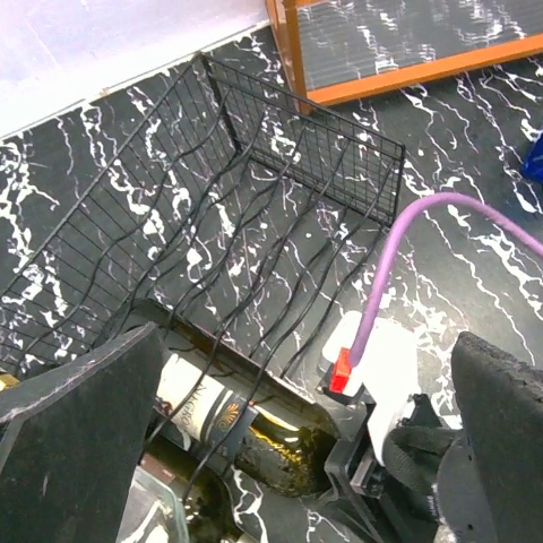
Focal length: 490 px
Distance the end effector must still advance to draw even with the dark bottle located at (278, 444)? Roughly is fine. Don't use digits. Five centimetres.
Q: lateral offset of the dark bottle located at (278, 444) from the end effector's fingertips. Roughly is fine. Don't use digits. Two centimetres to the left.
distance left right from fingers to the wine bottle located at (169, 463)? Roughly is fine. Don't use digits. Eleven centimetres to the left.
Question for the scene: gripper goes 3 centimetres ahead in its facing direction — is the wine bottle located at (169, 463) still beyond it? Yes.
